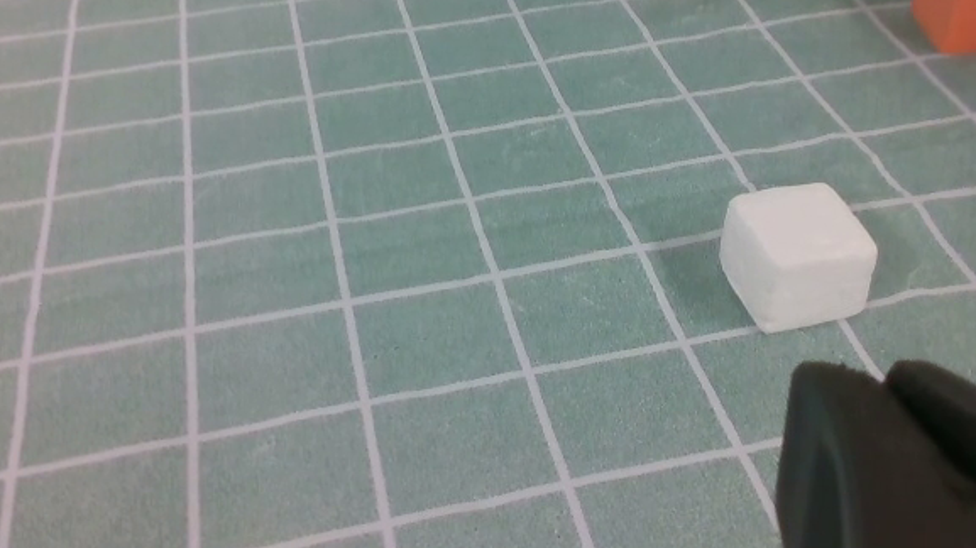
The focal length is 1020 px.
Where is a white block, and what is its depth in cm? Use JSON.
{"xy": [797, 254], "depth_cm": 30.5}
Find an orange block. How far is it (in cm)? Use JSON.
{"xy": [966, 4], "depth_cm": 41.4}
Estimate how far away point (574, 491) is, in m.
0.28
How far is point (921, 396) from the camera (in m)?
0.10
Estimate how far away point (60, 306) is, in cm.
34.4
